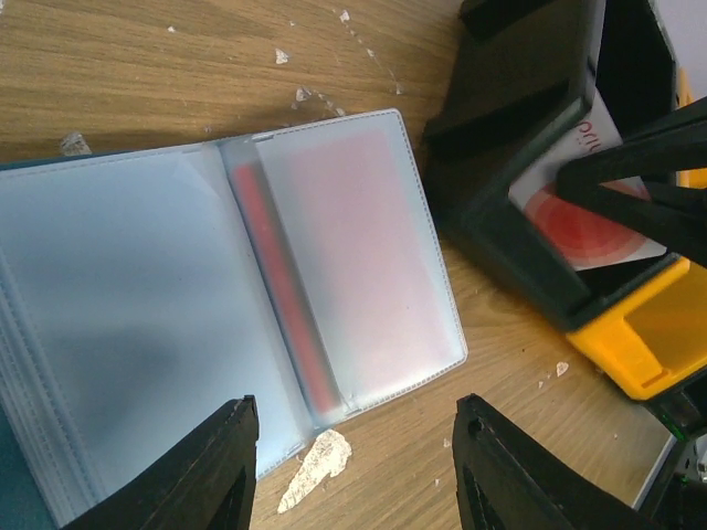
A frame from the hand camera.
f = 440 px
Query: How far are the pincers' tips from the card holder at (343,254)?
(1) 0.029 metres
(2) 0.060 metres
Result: (2) 0.060 metres
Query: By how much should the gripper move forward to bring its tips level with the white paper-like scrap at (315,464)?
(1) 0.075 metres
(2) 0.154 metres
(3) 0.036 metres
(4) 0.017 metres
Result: (3) 0.036 metres
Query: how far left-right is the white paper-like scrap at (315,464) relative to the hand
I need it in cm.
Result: left 1.4 centimetres
